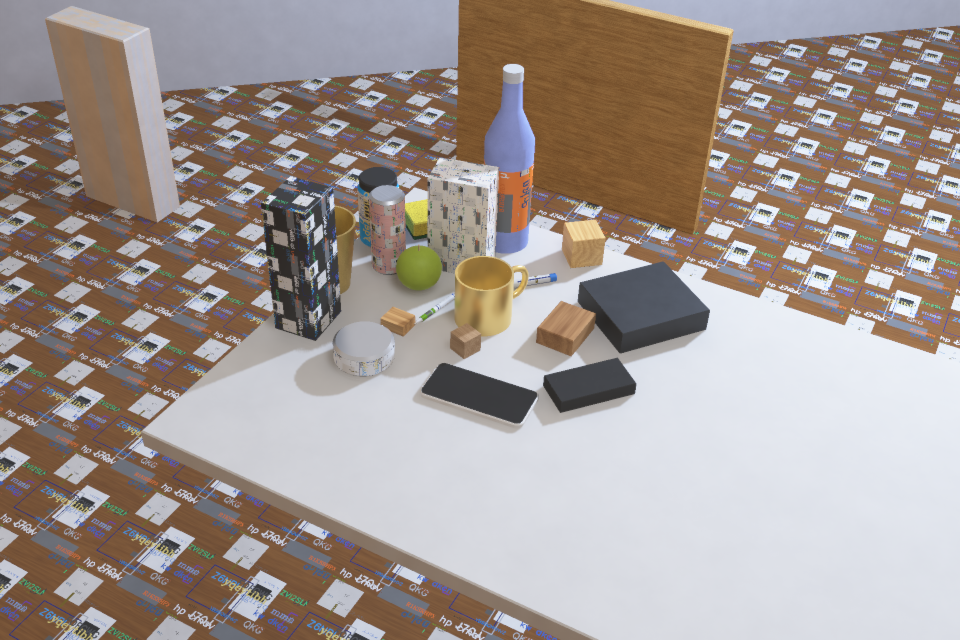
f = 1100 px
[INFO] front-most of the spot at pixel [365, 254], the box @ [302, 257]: box @ [302, 257]
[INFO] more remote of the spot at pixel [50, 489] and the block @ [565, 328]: spot at pixel [50, 489]
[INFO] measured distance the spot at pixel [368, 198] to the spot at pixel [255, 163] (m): 2.0
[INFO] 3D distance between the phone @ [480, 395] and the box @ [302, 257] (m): 0.3
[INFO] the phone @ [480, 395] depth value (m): 1.5
